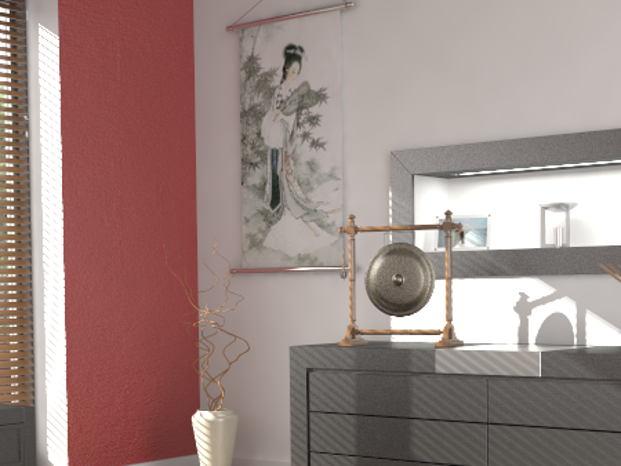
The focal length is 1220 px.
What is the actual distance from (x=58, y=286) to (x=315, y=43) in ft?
4.86

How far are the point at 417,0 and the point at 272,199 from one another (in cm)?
105

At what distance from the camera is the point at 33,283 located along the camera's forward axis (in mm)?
5161

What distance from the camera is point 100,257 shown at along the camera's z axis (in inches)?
205

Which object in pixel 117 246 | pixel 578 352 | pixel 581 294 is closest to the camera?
pixel 578 352

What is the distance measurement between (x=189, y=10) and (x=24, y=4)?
81cm

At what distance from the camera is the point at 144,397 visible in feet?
17.6

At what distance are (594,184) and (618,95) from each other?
17.0 inches

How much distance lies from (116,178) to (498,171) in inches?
64.2

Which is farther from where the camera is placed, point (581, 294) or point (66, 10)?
point (66, 10)

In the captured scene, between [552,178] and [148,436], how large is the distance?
6.79 feet

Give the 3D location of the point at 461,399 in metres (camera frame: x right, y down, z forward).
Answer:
(0.51, 0.56, 4.11)

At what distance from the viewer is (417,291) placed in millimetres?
4517

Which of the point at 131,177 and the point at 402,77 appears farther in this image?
the point at 131,177

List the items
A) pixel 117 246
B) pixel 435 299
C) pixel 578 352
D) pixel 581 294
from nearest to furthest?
1. pixel 578 352
2. pixel 581 294
3. pixel 435 299
4. pixel 117 246

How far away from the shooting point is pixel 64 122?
5.09 m

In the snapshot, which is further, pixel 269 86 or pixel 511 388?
pixel 269 86

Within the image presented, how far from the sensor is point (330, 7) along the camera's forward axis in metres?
5.19

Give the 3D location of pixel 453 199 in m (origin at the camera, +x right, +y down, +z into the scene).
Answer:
(0.59, -0.14, 5.11)

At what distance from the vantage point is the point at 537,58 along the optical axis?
4.62 m

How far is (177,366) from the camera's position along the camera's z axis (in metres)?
5.53

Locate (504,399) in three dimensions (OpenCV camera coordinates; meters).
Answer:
(0.64, 0.55, 4.01)

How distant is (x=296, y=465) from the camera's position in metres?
4.55
